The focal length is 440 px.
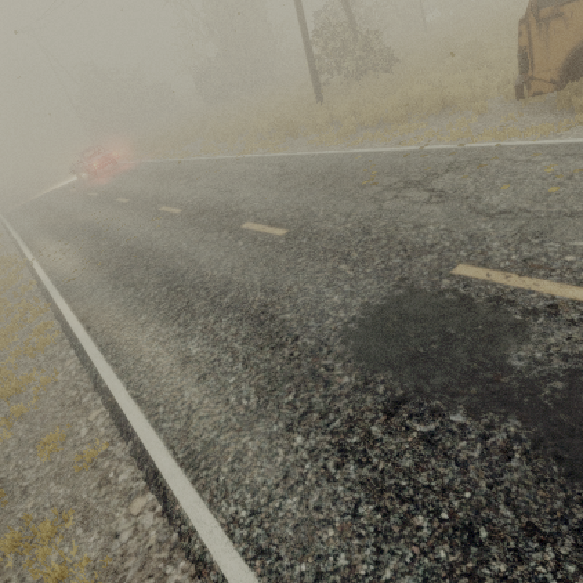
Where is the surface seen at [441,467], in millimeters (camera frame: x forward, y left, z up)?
(3186, -1086, -1274)

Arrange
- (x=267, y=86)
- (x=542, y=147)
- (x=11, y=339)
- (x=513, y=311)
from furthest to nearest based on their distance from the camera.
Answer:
1. (x=267, y=86)
2. (x=11, y=339)
3. (x=542, y=147)
4. (x=513, y=311)

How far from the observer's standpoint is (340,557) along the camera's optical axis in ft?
9.82

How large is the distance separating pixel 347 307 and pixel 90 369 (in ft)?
13.8

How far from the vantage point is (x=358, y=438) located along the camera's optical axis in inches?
145

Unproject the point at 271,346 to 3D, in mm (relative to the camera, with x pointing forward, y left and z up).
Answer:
(5222, 234, -643)

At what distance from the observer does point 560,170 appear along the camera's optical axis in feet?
19.7

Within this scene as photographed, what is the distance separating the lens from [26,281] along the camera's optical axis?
13.0m

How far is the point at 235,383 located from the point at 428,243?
2.98m

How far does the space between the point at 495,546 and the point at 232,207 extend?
8.71 meters

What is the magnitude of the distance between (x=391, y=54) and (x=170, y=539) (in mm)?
17947

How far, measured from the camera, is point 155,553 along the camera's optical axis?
3805 millimetres

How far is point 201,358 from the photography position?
5644 millimetres

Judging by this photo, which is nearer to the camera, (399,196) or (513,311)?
(513,311)

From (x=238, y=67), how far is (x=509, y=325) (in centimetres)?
3324

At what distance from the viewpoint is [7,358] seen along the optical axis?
8.77 m

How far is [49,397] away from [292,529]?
16.8 ft

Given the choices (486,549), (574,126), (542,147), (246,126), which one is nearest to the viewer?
(486,549)

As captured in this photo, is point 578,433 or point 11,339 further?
point 11,339

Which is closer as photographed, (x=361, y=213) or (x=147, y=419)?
(x=147, y=419)

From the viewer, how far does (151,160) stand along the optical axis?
900 inches

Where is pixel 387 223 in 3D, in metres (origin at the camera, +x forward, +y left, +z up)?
(6.59, -1.44, 1.02)

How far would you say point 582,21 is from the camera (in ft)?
24.2
